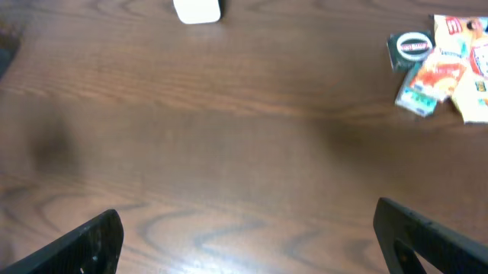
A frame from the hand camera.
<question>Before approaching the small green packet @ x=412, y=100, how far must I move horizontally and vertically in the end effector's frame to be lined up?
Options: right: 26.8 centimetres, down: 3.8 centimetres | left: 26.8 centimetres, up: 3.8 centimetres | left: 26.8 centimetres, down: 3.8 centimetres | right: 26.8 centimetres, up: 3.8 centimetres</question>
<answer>right: 26.8 centimetres, down: 3.8 centimetres</answer>
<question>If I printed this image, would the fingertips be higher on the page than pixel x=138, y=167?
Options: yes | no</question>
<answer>no</answer>
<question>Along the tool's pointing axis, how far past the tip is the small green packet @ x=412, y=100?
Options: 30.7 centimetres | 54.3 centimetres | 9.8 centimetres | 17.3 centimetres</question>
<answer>30.7 centimetres</answer>
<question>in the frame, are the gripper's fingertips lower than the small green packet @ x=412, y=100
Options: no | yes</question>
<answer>yes</answer>
